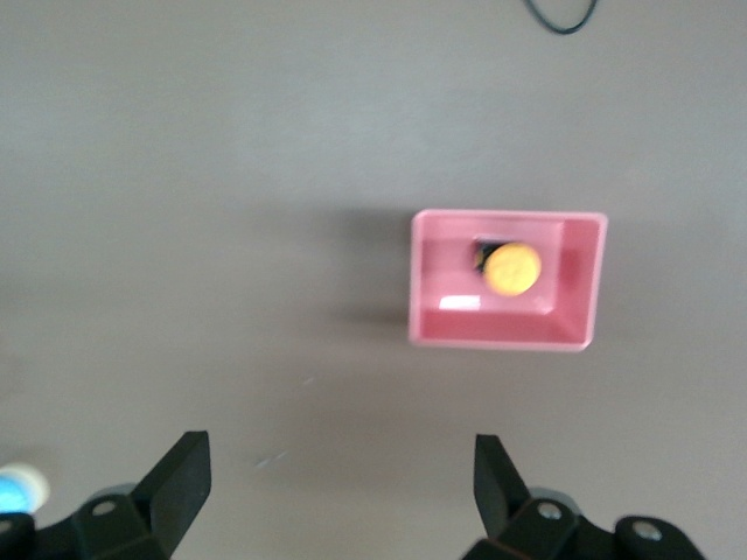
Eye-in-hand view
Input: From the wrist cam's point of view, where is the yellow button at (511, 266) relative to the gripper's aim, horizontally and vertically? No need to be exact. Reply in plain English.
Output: In the plane perpendicular to the gripper's axis, the tool must move to align with the yellow button at (511, 266) by 114 mm to the right and 51 mm up.
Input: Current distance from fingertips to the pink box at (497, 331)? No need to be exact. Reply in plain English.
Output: The straight-line distance between the gripper tips and the pink box at (497, 331) is 263 mm.
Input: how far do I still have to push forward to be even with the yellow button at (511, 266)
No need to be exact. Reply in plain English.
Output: The yellow button at (511, 266) lies ahead of the gripper tips, along the gripper axis, by 180 mm.
